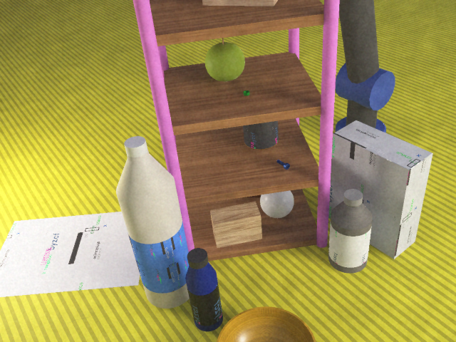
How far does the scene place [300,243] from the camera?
893 mm

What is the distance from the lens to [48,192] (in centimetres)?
110.8

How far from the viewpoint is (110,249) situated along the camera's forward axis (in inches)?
36.98

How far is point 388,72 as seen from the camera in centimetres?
104.0

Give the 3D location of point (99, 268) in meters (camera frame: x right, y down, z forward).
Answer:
(-0.244, 0.184, 0.900)

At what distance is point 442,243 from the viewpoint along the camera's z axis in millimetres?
875

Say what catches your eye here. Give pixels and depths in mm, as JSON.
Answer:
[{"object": "block", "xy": [236, 224], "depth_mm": 871}]

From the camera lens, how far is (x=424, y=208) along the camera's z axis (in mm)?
954

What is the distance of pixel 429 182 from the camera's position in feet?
3.34

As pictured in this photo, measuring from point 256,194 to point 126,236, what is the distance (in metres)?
0.31

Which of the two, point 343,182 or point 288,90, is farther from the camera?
point 343,182

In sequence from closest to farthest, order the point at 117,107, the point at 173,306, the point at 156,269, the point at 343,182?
the point at 156,269 < the point at 173,306 < the point at 343,182 < the point at 117,107

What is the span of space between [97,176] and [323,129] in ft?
2.04

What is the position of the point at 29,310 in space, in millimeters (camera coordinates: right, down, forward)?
(-349, 245, 834)

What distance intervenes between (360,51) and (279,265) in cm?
47.4

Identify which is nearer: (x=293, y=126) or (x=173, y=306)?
(x=173, y=306)

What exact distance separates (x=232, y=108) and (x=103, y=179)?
19.93 inches

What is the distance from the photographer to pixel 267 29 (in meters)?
0.64
